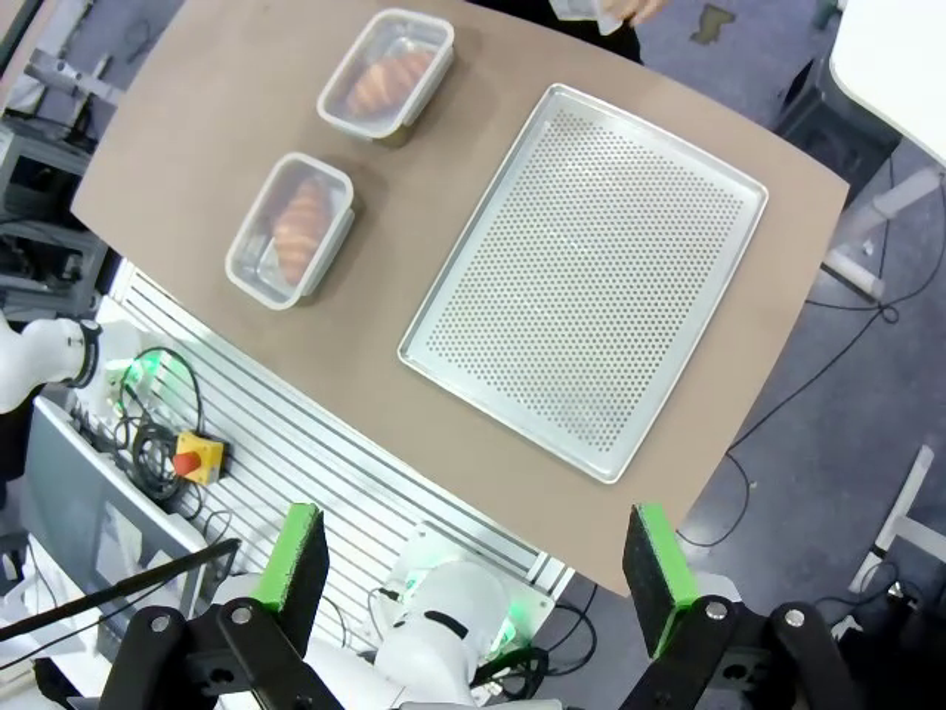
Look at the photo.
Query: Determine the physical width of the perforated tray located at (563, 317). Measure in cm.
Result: 30.9 centimeters
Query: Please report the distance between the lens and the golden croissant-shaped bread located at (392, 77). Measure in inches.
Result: 26.5 inches
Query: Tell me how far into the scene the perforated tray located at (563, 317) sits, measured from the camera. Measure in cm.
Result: 62.1 centimeters
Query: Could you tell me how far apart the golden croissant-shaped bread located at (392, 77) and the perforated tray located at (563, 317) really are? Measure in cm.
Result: 41.4 centimeters
